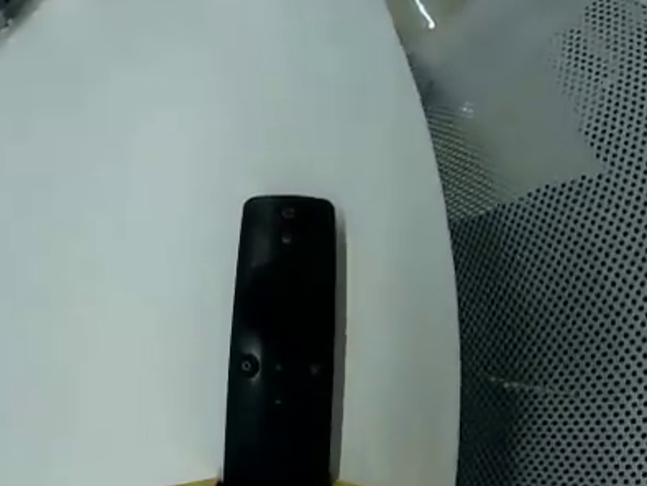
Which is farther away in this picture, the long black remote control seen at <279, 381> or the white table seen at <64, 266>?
the white table

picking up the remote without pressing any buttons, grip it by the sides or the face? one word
Sides

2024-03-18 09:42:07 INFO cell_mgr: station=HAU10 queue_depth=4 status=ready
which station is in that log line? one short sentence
The station is HAU10.

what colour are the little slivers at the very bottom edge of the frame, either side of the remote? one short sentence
They're yellow.

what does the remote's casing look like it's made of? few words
Probably hard plastic

